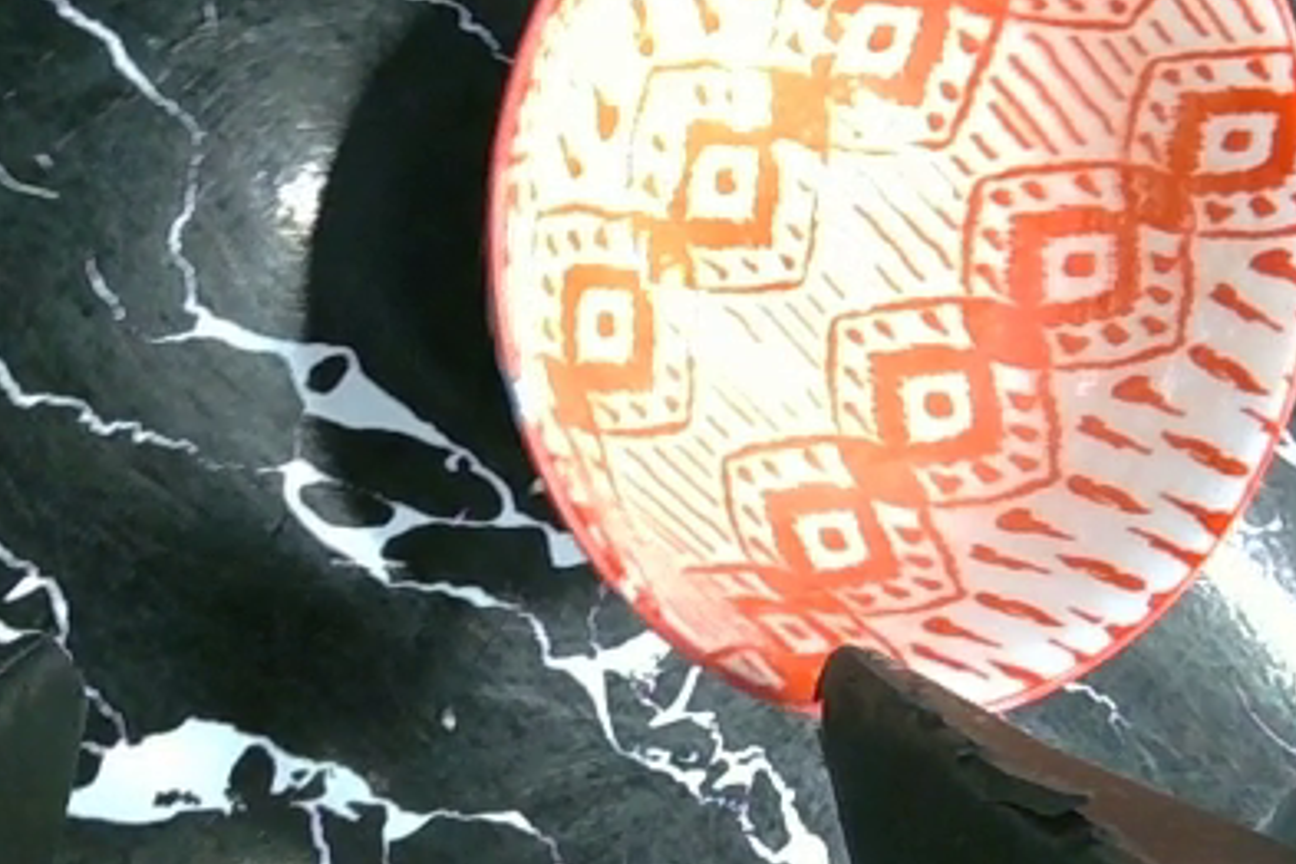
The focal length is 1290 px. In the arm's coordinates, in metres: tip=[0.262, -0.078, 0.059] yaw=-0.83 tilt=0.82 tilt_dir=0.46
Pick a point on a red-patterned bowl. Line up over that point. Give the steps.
Red-patterned bowl: at (911, 173)
Spot straight below the gripper: (366, 611)
Gap right in the picture ~ 0.083 m
Gap up in the picture ~ 0.068 m
Picture right, in the arm's axes = (cos(yaw), sin(yaw)) = (cos(-0.83), sin(-0.83)) = (0.675, -0.738)
Picture up, in the arm's axes = (-sin(yaw), cos(yaw)) = (0.738, 0.675)
Move = gap right * picture right + gap up * picture up = 0.083 * (0.675, -0.738) + 0.068 * (0.738, 0.675) = (0.106, -0.015) m
Goal = tip + move = (0.262, -0.078) + (0.106, -0.015) = (0.368, -0.093) m
Length of the move = sqrt(0.106**2 + (-0.015)**2) = 0.107 m
Lined up to begin with (within 0.02 m)? 0.107 >= 0.02, so no
